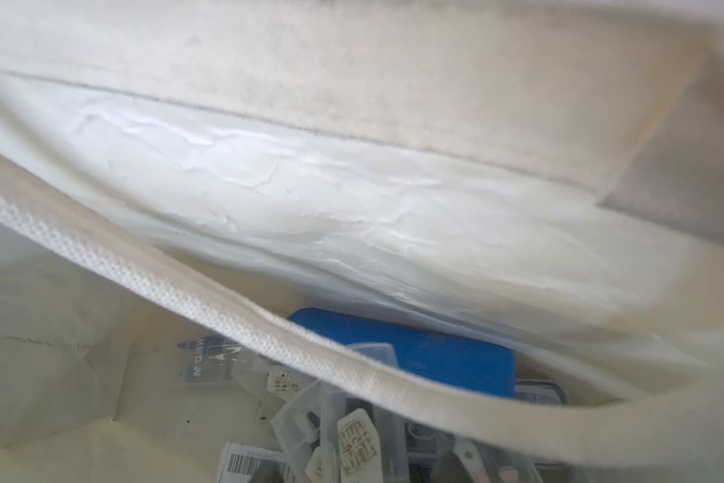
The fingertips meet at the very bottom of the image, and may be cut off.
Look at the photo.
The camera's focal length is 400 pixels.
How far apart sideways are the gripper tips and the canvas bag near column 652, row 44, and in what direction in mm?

right 37

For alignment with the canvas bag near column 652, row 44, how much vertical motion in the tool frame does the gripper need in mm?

up 87

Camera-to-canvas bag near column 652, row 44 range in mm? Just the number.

50

